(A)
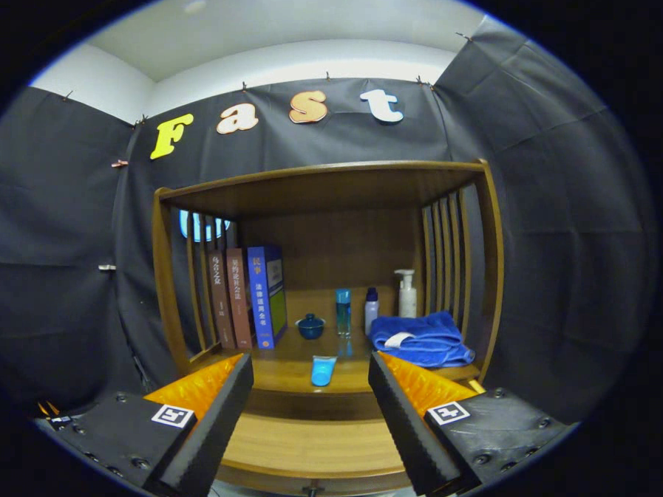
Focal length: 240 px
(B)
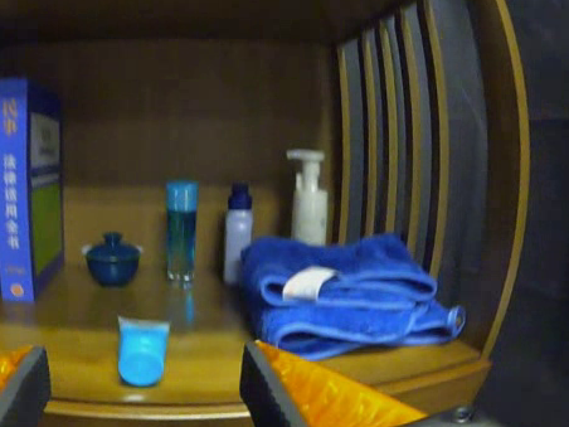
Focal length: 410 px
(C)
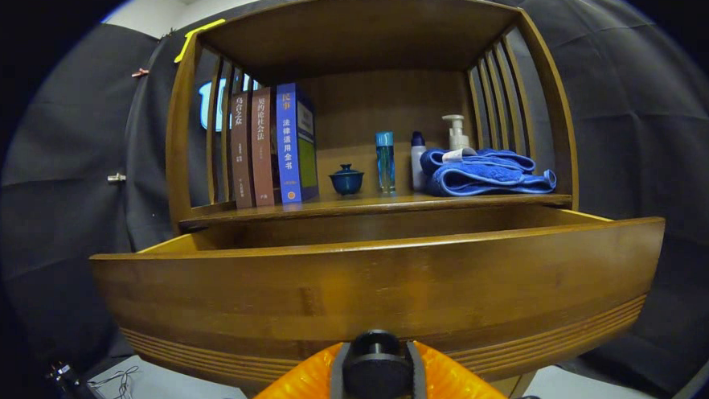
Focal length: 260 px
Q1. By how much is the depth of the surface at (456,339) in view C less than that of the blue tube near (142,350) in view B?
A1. 135 mm

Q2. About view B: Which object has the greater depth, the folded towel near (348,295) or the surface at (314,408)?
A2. the folded towel near (348,295)

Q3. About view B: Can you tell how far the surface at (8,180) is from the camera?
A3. around 347 mm

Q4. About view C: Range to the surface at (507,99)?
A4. around 401 mm

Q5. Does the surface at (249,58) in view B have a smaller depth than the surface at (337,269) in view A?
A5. yes

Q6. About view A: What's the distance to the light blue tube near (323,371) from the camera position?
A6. around 360 mm

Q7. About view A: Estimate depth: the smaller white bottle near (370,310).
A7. around 545 mm

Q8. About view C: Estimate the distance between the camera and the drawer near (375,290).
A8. around 129 mm

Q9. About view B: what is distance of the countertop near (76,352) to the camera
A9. around 281 mm

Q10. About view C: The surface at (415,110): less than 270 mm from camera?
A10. no

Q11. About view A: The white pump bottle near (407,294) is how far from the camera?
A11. around 539 mm

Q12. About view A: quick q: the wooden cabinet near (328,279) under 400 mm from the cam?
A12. no

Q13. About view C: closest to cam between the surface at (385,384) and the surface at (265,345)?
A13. the surface at (385,384)

